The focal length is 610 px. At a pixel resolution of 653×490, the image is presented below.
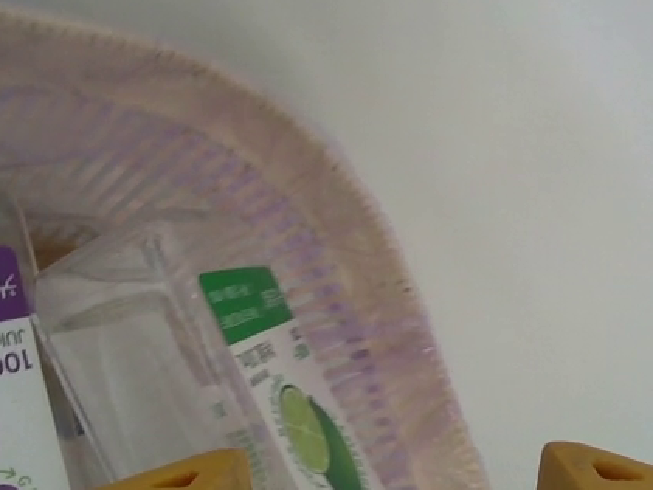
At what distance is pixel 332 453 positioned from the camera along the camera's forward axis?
0.169 m

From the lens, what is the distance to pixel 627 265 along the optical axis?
0.339m

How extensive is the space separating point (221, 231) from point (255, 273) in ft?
0.059

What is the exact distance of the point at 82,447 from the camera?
150 millimetres

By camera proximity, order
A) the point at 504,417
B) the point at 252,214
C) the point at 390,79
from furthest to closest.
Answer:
the point at 504,417, the point at 390,79, the point at 252,214

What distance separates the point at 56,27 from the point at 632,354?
0.376 metres

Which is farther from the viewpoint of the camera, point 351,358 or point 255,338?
point 351,358

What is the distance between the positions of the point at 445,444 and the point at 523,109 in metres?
0.193

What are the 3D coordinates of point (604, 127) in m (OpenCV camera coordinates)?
(0.140, -0.059, 0.295)

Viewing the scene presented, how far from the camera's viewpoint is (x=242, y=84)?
157 mm

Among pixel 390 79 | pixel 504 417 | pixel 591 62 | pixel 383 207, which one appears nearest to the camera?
pixel 591 62

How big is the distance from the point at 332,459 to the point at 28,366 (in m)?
0.080

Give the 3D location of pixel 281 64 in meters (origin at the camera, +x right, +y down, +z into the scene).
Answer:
(-0.025, -0.103, 0.353)

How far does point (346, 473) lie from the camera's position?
0.169 m

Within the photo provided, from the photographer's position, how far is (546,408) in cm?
44.7

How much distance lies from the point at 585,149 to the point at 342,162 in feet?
0.614

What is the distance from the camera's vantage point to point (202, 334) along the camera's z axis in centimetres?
15.5

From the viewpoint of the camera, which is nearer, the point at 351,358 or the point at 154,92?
the point at 154,92

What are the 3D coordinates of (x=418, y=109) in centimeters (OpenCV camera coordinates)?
(5.1, -7.5, 33.4)

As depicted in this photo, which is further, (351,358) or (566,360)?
(566,360)

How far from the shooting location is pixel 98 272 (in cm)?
16.0

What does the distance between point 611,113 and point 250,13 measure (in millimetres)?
199

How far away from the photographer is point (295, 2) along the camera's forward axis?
0.325 meters
